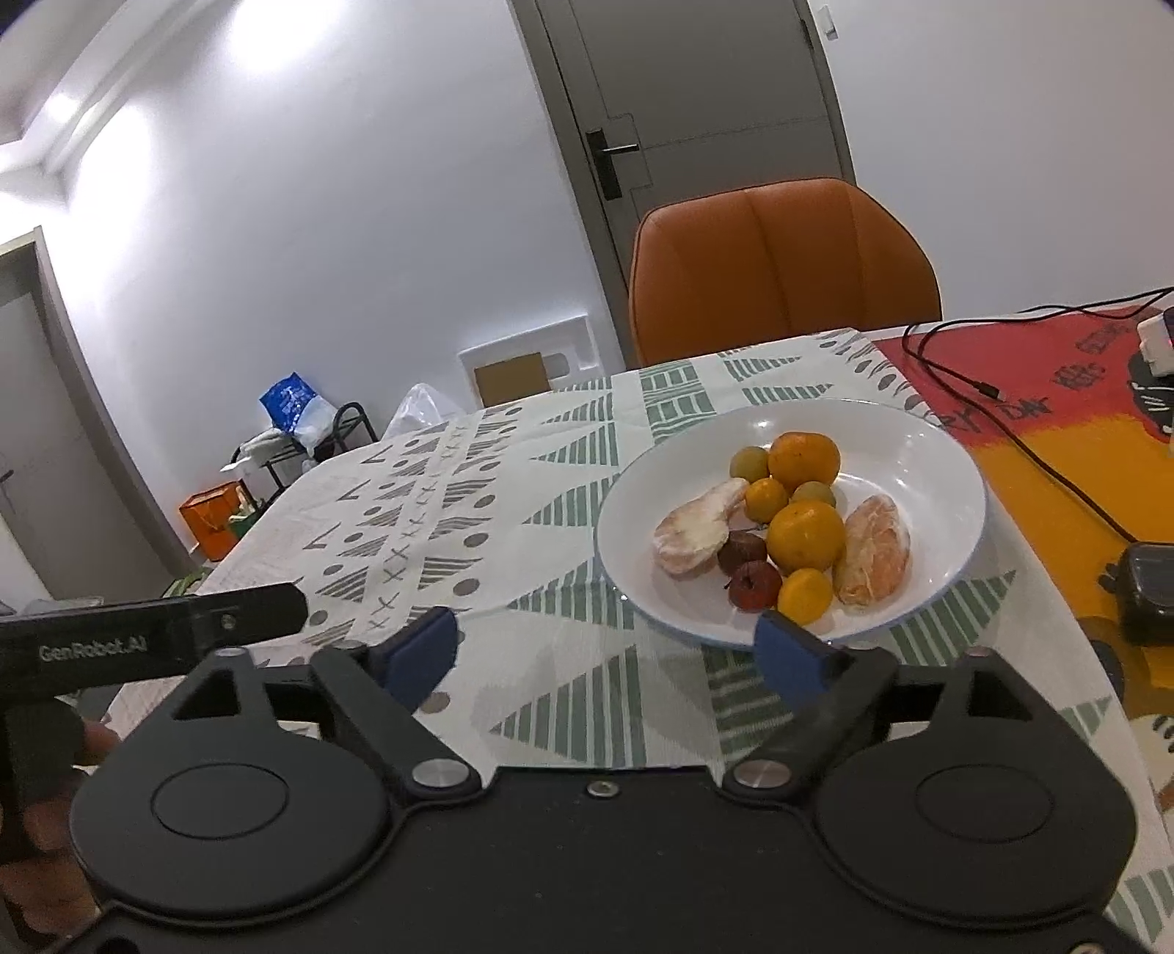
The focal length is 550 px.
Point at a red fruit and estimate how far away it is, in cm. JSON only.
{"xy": [756, 584], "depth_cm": 24.2}
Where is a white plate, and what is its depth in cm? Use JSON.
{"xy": [899, 455], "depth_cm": 28.7}
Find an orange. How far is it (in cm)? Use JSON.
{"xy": [800, 455], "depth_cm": 29.6}
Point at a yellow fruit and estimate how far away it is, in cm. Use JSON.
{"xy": [805, 534], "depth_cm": 24.6}
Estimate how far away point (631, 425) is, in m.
0.465
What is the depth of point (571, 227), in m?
1.601
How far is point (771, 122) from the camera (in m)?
1.372
